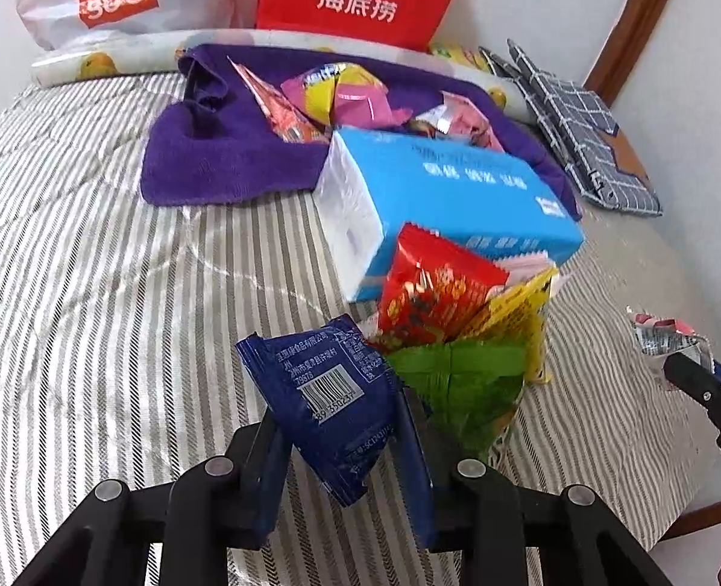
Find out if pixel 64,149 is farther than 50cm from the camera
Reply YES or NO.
NO.

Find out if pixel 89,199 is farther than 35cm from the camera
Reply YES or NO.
NO.

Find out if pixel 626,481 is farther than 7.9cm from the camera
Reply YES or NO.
YES.

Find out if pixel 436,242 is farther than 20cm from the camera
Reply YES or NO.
NO.

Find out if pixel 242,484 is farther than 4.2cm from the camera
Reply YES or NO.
YES.

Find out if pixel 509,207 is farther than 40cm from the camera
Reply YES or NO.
NO.

